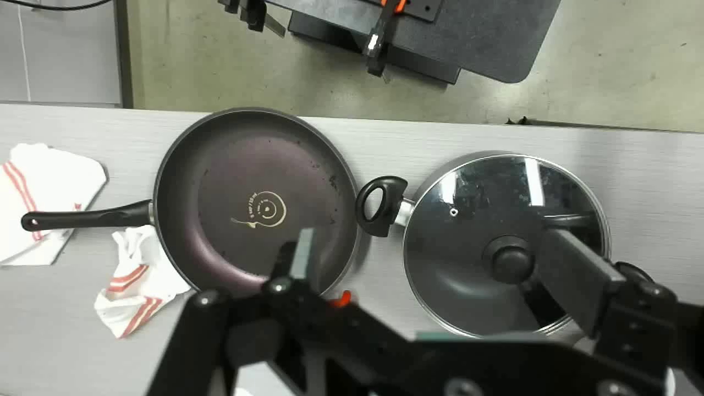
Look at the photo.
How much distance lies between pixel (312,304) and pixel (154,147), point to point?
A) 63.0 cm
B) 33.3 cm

A

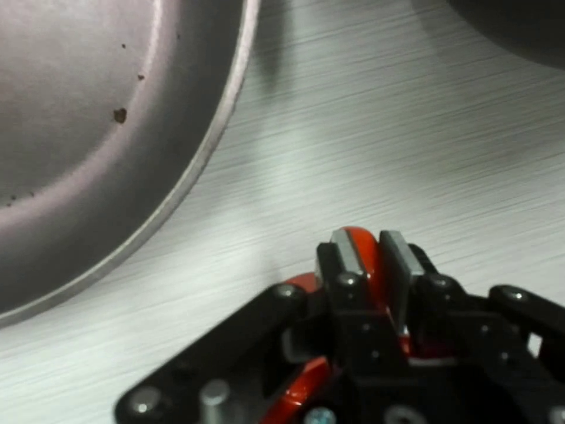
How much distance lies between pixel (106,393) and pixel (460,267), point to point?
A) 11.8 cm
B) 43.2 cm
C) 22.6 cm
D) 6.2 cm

C

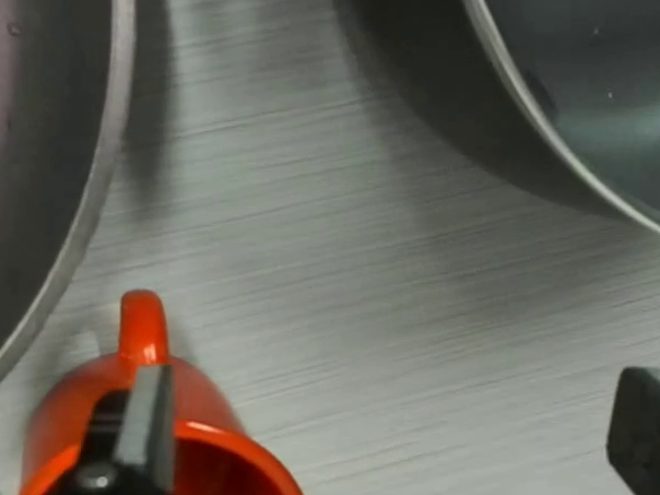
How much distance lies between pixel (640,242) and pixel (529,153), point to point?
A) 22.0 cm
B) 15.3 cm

B

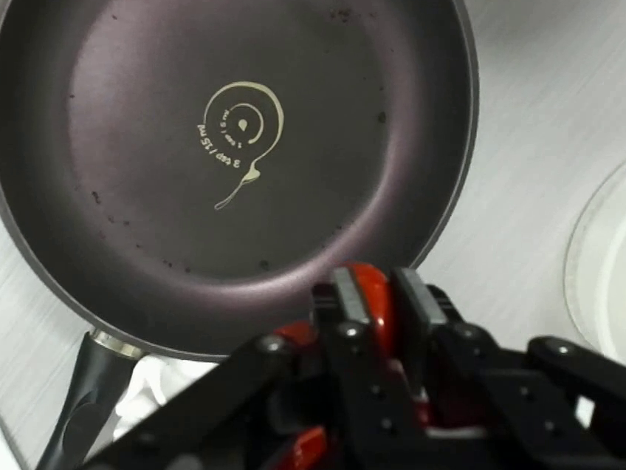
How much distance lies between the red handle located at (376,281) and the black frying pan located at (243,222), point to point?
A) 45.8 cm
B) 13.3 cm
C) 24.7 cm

C

